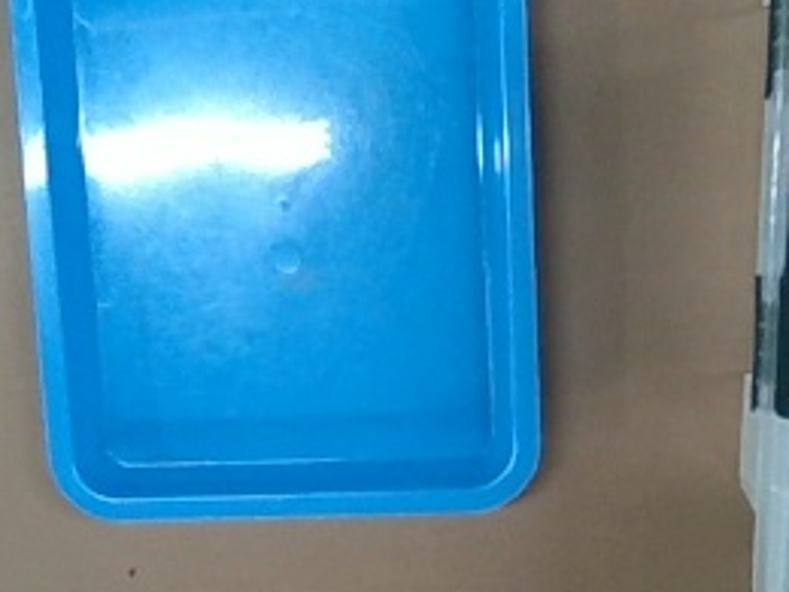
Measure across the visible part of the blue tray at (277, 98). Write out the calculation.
True size ≈ 26.1 cm
Opposite edges: (30, 198), (530, 181)
Size in the image = √((530 - 30)² + (198 - 181)²) = 500 px
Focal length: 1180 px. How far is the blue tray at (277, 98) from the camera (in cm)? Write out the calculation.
Distance from the camera = focal length × true size / size in the image = 1180 × 26.1 / 500 = 61.6 cm
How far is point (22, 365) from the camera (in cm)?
66.0
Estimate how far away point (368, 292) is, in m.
0.638
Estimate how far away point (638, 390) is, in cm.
63.5
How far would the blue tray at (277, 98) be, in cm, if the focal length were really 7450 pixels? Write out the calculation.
Distance from the camera = focal length × true size / size in the image = 7450 × 26.1 / 500 = 388.9 cm
